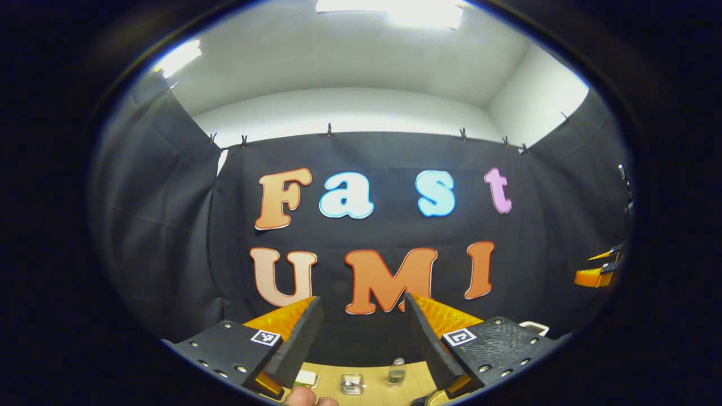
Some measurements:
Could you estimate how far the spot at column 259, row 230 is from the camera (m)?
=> 0.606 meters
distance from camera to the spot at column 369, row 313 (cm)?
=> 48.1 centimeters
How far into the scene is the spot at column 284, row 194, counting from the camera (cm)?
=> 65.1 centimeters
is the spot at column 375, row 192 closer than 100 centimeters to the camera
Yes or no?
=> yes
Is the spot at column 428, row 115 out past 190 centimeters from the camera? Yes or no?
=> no
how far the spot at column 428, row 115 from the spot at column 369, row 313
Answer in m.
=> 1.417 meters
